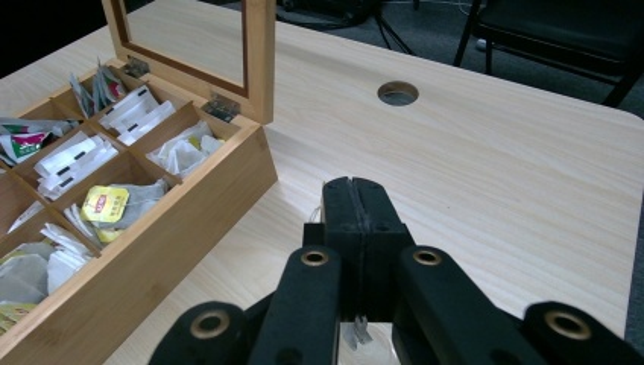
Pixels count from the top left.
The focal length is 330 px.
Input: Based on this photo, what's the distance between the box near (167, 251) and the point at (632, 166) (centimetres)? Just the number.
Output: 42
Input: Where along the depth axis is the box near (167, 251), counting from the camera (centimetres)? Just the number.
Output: 25
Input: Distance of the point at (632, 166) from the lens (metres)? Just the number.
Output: 0.31
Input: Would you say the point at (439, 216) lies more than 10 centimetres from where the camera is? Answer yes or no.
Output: yes
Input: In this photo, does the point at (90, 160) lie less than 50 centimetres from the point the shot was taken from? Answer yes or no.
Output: yes
